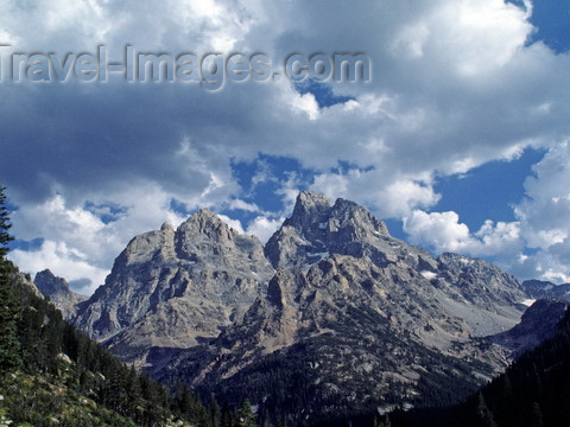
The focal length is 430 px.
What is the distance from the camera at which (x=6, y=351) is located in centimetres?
3474

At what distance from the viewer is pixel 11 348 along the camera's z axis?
3557cm

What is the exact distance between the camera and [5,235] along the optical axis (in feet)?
128

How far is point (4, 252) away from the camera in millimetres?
38474

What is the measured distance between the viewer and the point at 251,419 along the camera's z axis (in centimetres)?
5242

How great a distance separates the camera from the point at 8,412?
68784 mm

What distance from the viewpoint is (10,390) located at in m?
77.7

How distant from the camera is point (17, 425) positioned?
65.1 meters
